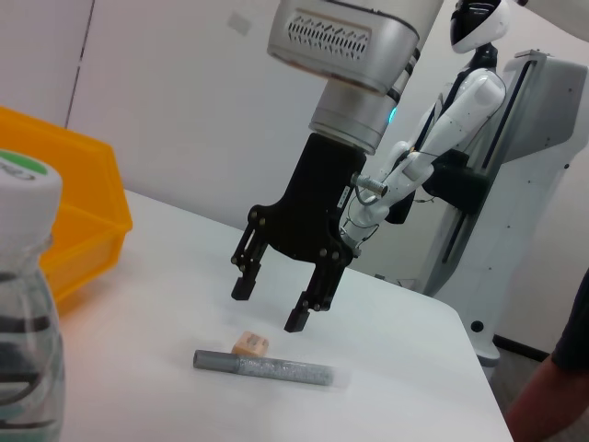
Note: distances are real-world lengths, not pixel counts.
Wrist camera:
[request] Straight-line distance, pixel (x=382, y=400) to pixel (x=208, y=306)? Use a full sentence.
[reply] Pixel (x=208, y=306) lies at a distance from pixel (x=382, y=400) of about 0.18m.
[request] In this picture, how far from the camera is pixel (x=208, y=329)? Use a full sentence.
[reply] Pixel (x=208, y=329) sits 0.48m from the camera.
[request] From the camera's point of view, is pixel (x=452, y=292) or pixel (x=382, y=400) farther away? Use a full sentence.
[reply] Of pixel (x=382, y=400) and pixel (x=452, y=292), the one sitting further away is pixel (x=452, y=292).
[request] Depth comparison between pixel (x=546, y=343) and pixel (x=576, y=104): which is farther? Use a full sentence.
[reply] Of pixel (x=546, y=343) and pixel (x=576, y=104), the more distant from the viewpoint is pixel (x=546, y=343).
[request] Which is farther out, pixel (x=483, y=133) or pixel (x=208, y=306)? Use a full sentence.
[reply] Comparing pixel (x=208, y=306) and pixel (x=483, y=133), the more distant object is pixel (x=483, y=133).
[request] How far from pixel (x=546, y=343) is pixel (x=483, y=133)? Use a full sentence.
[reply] Pixel (x=483, y=133) and pixel (x=546, y=343) are 1.52m apart.
